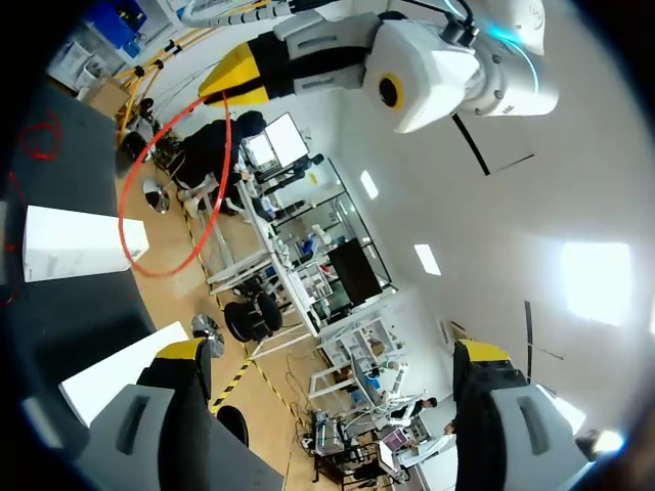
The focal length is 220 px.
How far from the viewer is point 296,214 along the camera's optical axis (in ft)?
17.758

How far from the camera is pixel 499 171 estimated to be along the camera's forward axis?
4.047ft

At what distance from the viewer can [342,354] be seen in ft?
13.797

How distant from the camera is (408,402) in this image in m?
2.141

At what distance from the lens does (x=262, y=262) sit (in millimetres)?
1855

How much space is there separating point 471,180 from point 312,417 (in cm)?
324.9

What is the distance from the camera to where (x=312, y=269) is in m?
2.101

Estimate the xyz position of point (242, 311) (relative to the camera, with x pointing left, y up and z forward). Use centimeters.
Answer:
(70.6, -47.5, 152.7)

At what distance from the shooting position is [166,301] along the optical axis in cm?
115.1

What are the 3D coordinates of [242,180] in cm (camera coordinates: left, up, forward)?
(83.1, 63.8, 177.8)

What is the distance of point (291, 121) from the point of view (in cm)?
208.2

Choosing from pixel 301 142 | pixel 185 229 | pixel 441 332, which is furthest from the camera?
pixel 441 332

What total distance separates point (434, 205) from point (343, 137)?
3165 mm

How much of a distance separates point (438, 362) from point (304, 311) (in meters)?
4.391

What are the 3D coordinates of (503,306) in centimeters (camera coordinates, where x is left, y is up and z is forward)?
(-192.5, -63.5, 182.1)

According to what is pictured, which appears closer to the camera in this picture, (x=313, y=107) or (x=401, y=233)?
(x=313, y=107)

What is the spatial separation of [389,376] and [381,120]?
5.154 meters

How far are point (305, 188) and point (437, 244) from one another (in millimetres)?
3732

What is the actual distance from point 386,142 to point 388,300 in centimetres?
326.9

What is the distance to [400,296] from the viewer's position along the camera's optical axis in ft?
15.230

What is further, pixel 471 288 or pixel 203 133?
pixel 471 288

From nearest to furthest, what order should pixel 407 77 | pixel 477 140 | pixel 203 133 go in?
pixel 407 77 < pixel 203 133 < pixel 477 140

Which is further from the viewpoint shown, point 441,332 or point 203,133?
point 441,332
